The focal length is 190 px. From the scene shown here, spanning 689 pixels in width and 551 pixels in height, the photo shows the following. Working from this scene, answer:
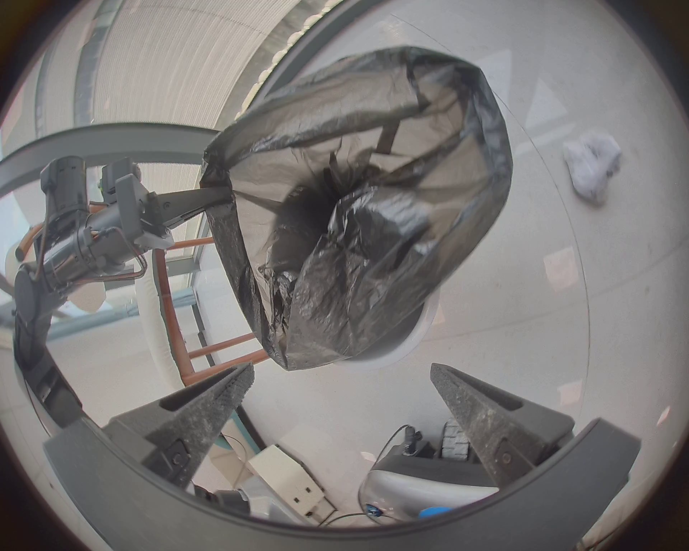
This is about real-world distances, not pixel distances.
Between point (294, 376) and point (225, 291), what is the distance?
2.672 feet

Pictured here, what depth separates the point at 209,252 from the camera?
52.07 inches

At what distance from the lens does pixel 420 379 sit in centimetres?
39.8

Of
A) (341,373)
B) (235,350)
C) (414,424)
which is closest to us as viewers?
(414,424)

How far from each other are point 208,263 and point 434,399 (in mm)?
1757

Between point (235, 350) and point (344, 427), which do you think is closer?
point (344, 427)

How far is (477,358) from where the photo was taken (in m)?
0.314

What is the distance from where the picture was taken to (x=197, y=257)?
1.574m

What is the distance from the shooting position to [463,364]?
332 mm

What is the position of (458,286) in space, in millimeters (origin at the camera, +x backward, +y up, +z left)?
(-325, -19, -218)

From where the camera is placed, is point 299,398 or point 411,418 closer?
point 411,418

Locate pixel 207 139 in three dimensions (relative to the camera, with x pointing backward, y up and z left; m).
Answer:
(-0.549, 0.572, 0.569)

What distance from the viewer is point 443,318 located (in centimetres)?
34.9

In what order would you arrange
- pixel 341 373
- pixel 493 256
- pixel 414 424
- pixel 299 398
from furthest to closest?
pixel 299 398 → pixel 341 373 → pixel 414 424 → pixel 493 256

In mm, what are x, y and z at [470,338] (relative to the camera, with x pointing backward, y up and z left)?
(-319, -123, -251)

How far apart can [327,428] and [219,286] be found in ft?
3.962

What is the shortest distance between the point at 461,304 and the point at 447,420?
12.26 inches

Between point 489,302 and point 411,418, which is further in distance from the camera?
point 411,418

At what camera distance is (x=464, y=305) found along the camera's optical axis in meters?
0.322

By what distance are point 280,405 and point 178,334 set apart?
36.54 inches

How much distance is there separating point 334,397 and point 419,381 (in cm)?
36.0

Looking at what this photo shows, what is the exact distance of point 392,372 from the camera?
0.444 metres

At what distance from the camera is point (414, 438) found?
352mm
